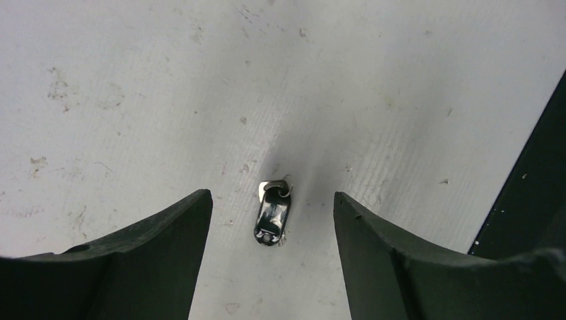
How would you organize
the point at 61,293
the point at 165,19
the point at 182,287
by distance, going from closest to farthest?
the point at 61,293 → the point at 182,287 → the point at 165,19

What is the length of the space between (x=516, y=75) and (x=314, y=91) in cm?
14.0

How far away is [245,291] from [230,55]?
0.19 meters

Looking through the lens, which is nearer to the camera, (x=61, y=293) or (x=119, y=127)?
(x=61, y=293)

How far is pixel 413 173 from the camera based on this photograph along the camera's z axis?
0.696ft

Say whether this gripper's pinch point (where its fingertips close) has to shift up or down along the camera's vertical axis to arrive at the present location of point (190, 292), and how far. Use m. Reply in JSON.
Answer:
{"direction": "down", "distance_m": 0.036}

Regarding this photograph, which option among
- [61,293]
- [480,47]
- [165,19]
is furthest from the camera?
[165,19]

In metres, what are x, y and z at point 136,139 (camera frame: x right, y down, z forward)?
(-0.118, -0.020, 0.235)

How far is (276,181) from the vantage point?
224 mm

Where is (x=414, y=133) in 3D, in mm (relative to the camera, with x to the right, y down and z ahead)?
(97, -22, 209)

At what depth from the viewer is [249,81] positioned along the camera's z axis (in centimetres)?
22.0

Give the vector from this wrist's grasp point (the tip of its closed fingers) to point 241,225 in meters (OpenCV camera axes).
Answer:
(-0.026, 0.032, 0.082)

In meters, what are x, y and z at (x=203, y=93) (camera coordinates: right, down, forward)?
(-0.060, -0.055, 0.225)

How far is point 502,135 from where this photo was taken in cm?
20.3

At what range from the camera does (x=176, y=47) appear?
8.81 inches

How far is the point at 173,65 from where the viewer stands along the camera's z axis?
0.23 m

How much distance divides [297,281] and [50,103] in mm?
254

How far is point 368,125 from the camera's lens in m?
0.21

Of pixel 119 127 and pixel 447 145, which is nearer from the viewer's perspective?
pixel 447 145

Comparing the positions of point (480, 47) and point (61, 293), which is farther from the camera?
point (480, 47)

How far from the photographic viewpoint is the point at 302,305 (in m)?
0.23

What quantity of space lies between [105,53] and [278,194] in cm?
18.0

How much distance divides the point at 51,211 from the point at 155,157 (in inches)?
4.37

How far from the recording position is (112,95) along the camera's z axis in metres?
0.23

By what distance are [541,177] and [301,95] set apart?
0.18 metres

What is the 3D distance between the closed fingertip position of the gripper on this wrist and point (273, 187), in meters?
0.07

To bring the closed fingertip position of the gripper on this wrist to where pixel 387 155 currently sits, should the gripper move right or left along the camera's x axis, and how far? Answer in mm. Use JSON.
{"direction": "right", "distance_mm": 83}
